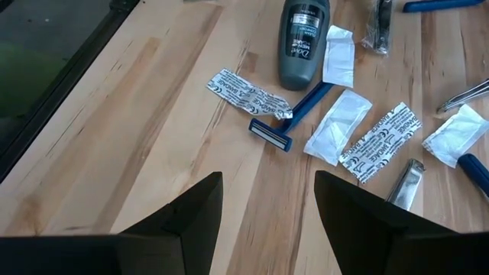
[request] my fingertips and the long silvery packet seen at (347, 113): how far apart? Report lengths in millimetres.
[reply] That's about 141 mm.
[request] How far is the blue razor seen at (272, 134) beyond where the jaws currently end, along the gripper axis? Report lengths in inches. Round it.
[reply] 3 in more.
